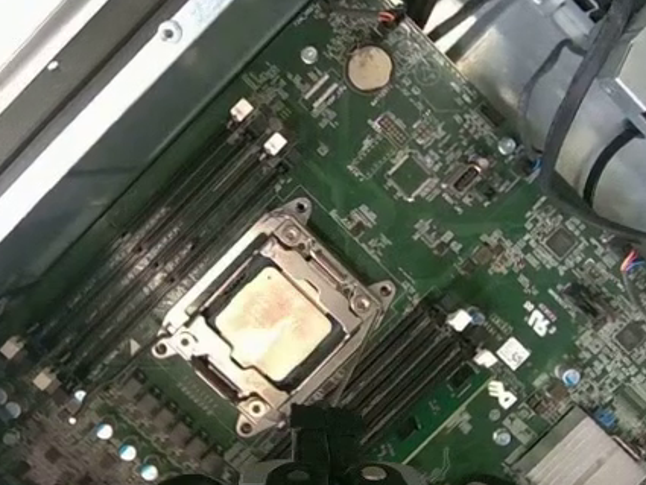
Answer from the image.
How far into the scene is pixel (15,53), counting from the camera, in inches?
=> Approx. 11.2 inches
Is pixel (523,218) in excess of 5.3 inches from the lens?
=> Yes
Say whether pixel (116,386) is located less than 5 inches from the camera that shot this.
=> No
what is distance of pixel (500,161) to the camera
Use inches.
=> Approx. 11.3 inches
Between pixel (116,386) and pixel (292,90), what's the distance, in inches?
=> Approx. 6.5 inches
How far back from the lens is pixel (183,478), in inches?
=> Approx. 4.5 inches
